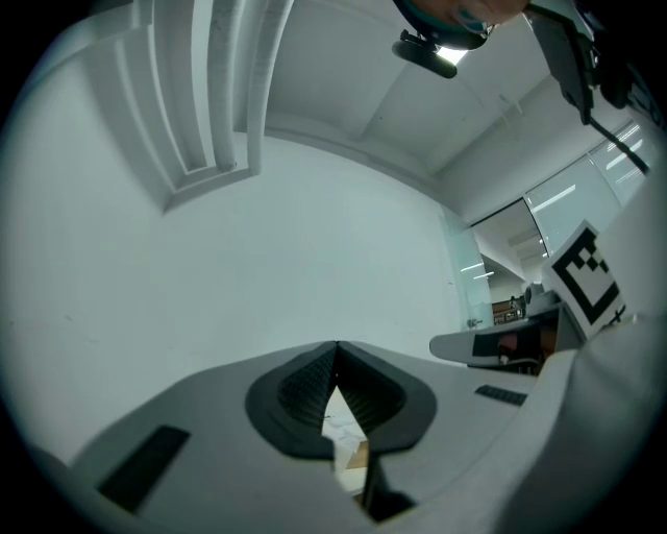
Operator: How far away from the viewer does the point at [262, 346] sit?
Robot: approx. 65.5 cm
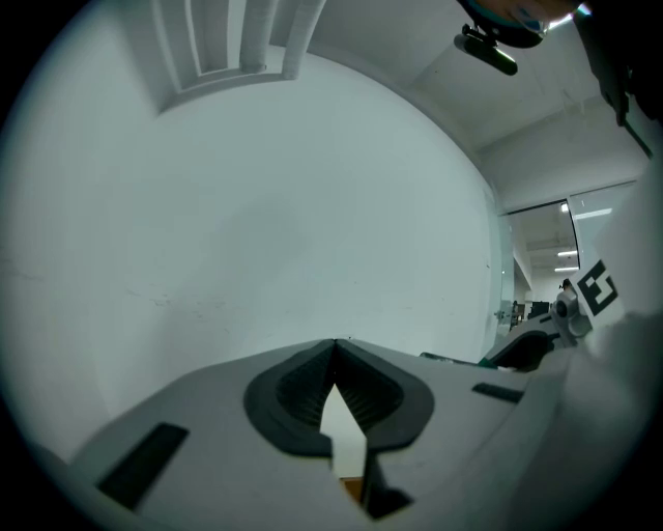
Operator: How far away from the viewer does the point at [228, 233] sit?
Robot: approx. 40.5 cm
